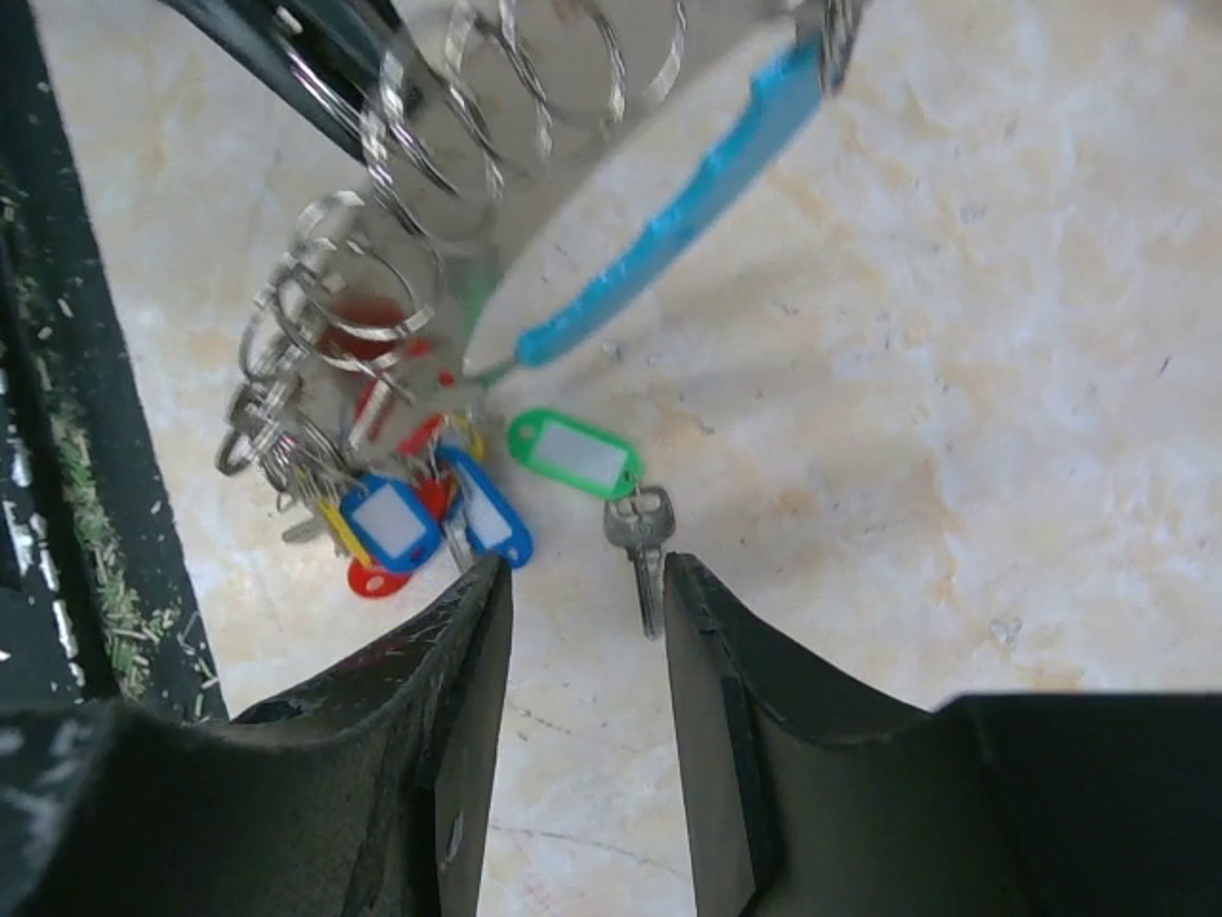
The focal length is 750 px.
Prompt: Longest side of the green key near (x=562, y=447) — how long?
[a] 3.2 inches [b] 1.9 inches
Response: b

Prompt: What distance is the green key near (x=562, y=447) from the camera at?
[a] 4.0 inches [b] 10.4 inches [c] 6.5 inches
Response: b

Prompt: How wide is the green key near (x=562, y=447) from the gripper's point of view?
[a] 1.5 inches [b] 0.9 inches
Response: b

